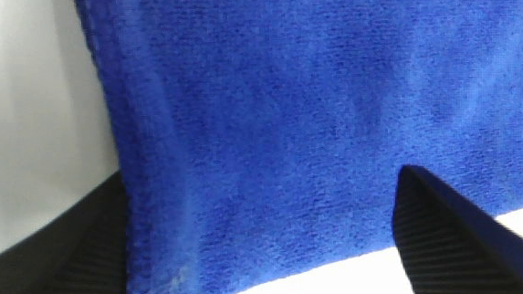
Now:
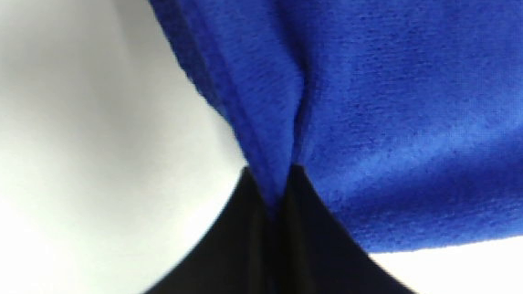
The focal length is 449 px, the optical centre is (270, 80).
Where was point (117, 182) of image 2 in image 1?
out of view
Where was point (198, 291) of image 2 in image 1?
on the gripper
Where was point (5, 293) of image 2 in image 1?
out of view
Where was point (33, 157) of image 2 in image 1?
out of view
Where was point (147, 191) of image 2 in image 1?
out of view
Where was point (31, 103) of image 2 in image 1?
out of view
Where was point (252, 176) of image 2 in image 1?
on the gripper
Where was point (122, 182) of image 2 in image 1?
out of view
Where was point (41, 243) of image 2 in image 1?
out of view
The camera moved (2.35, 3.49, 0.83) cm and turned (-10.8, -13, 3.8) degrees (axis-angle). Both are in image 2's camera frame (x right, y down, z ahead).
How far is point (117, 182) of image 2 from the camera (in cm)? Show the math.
Match in image 1: out of view, so can't triangulate
Depth by eye ≈ 15.0 cm
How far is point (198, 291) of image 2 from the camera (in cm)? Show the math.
Match in image 1: it moves with the camera, so can't triangulate
Depth by eye ≈ 6.5 cm
